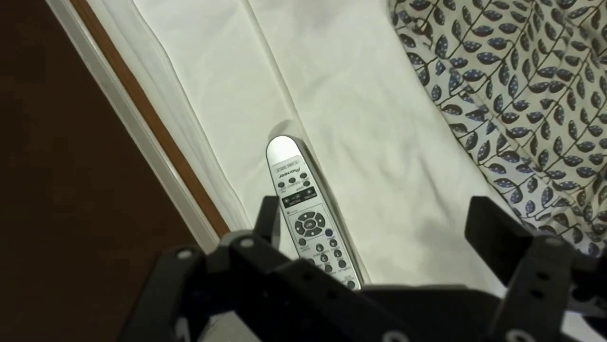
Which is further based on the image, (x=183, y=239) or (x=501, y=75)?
(x=183, y=239)

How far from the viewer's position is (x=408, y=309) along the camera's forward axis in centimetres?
8.8

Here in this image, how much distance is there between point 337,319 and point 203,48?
1.137 ft

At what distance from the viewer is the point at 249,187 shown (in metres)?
0.378

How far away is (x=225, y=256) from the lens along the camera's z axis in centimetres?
11.4

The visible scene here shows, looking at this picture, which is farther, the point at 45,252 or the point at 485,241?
the point at 45,252

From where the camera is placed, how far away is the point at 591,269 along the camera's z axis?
0.360ft

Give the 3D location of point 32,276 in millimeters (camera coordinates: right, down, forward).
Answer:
(-942, 358, 1200)

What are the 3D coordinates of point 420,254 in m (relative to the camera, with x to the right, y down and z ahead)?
(0.114, 0.082, 0.347)

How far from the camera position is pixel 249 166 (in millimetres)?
372

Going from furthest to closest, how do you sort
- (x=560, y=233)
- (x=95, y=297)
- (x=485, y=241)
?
(x=95, y=297)
(x=560, y=233)
(x=485, y=241)

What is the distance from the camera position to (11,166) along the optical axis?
1.226m

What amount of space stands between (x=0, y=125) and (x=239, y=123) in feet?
4.378

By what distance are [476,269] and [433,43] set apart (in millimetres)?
231

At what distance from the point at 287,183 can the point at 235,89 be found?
0.112 meters

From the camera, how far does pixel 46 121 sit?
1.353 m

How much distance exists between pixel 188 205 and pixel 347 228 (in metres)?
1.567

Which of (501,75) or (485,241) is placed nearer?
(485,241)

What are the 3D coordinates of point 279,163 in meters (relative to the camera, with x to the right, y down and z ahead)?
(-0.025, -0.008, 0.336)

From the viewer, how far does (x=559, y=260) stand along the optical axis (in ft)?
0.340

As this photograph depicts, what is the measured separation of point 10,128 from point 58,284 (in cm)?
58.7

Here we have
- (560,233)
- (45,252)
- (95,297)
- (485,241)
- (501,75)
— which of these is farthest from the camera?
(95,297)

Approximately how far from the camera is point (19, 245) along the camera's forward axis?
3.906ft
